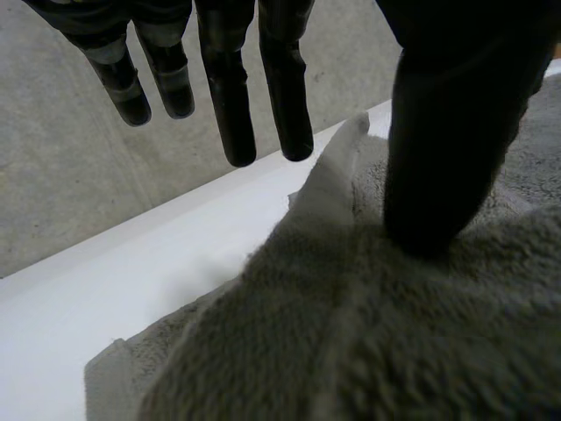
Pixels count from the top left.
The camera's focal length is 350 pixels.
(1) The bare table seen at (158, 262) — depth in centimetres? Tell me briefly.
Solution: Depth: 30.6 centimetres.
(2) how far between point (74, 317) and the bare table seen at (158, 262)
Use centimetres. Tell me briefly.
Solution: approx 7.5 centimetres
(3) Is point (74, 317) nearer to the camera than point (17, 53), or the other way round? Tell me briefly.
Solution: point (74, 317)
